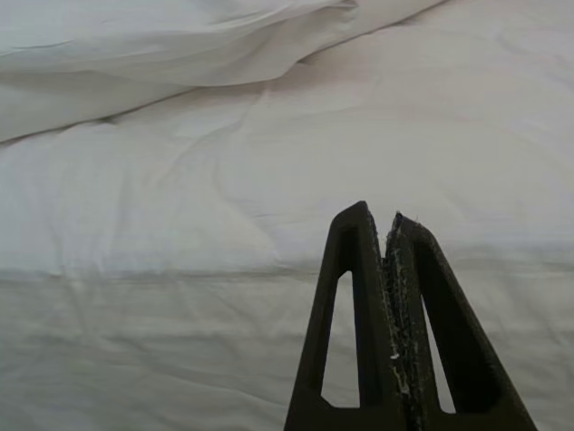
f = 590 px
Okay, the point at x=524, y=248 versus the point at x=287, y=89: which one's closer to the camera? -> Should be the point at x=524, y=248.
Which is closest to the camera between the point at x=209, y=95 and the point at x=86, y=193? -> The point at x=86, y=193, it seems.
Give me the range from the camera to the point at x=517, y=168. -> Looks like 40.8 cm.
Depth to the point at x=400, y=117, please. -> I'd estimate 48.3 cm.
